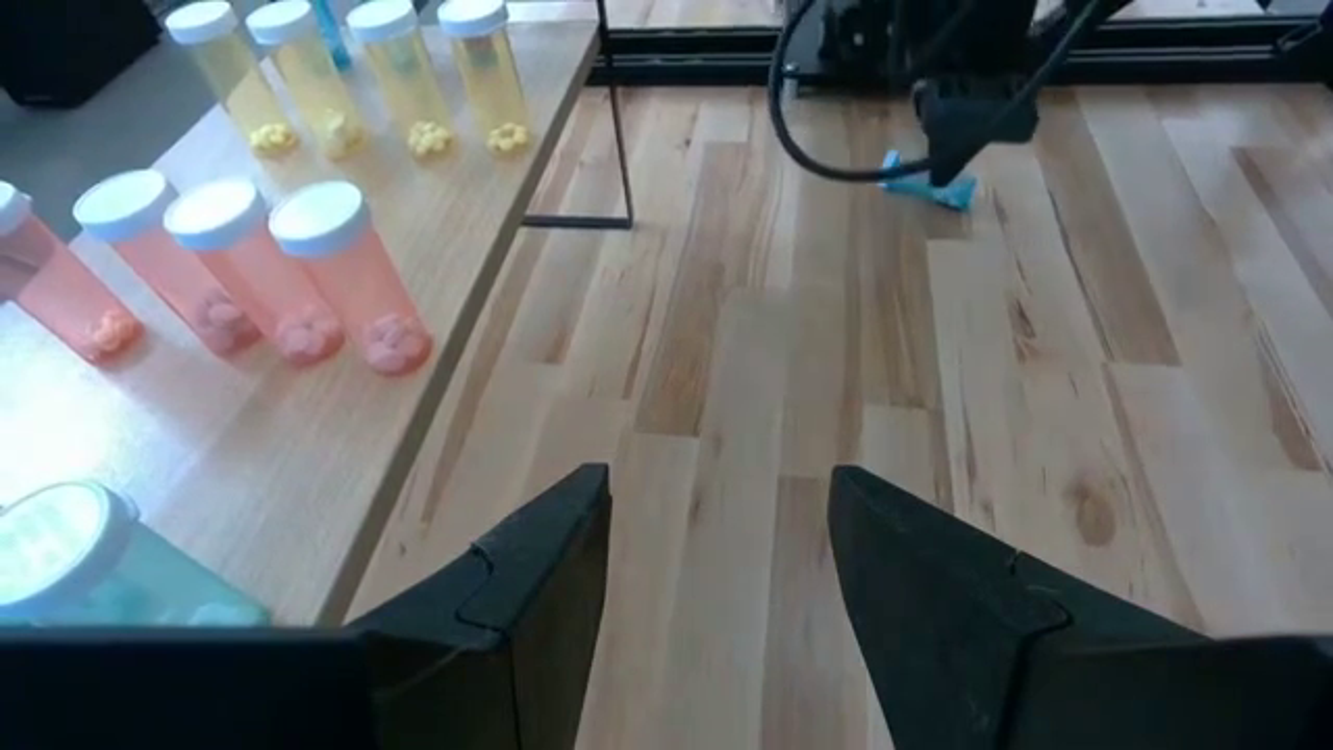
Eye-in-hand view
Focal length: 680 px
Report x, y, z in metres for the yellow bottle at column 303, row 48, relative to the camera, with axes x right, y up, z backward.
(-0.155, 0.140, -0.281)
